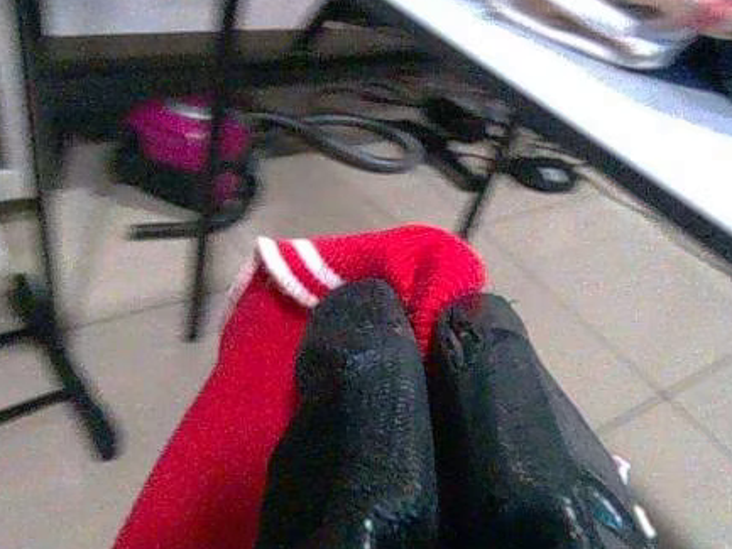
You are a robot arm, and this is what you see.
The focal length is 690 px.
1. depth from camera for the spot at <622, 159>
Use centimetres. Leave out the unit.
37.2
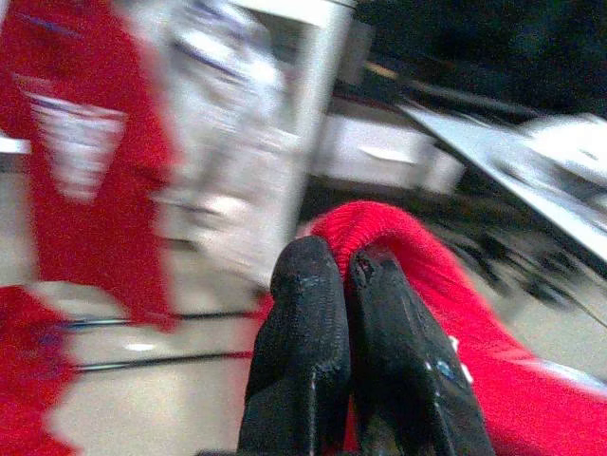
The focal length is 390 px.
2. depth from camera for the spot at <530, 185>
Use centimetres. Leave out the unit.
60.8
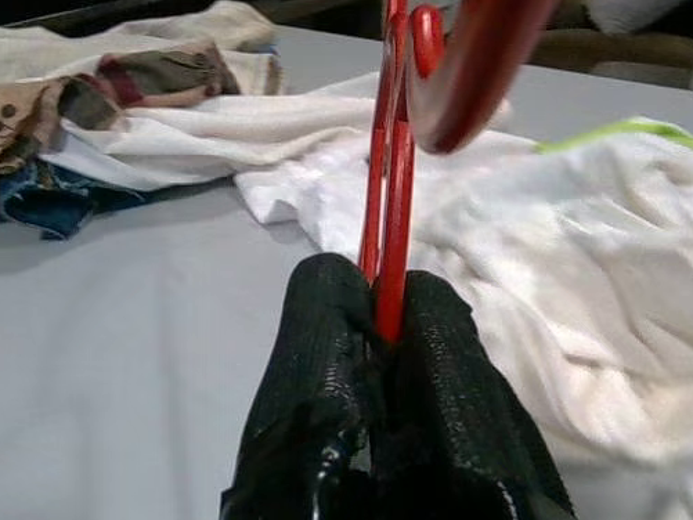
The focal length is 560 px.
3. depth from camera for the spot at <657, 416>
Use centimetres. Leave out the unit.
21.5
